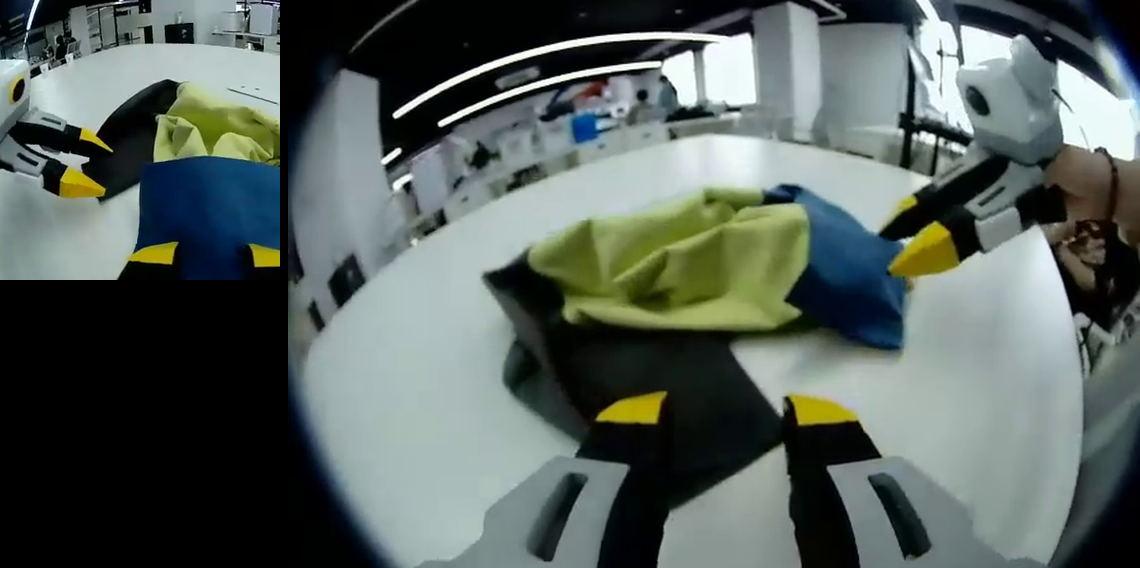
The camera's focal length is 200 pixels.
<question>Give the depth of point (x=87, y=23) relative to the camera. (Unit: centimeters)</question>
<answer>552.1 centimeters</answer>
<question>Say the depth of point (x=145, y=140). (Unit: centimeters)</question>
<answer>27.9 centimeters</answer>
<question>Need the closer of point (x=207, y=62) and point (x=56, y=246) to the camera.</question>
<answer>point (x=56, y=246)</answer>
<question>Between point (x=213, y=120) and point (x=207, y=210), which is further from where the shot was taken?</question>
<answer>point (x=213, y=120)</answer>
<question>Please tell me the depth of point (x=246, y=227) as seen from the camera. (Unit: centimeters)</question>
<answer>10.1 centimeters</answer>
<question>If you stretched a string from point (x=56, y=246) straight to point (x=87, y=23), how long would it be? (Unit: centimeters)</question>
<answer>676.1 centimeters</answer>
